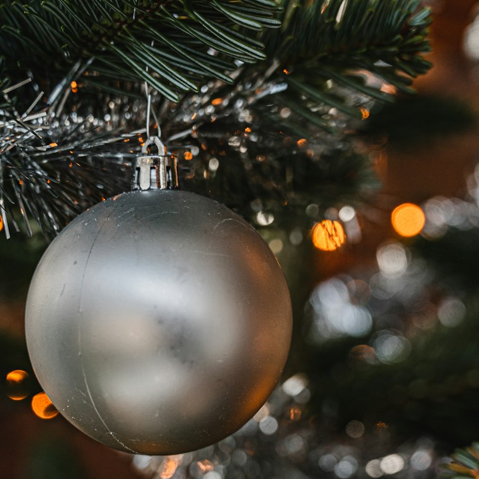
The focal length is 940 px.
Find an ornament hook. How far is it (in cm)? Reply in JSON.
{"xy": [154, 159], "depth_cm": 28.4}
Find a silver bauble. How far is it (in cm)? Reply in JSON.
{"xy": [158, 322], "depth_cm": 24.8}
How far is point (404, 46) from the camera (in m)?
0.31
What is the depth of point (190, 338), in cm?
24.9
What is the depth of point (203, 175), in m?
0.34
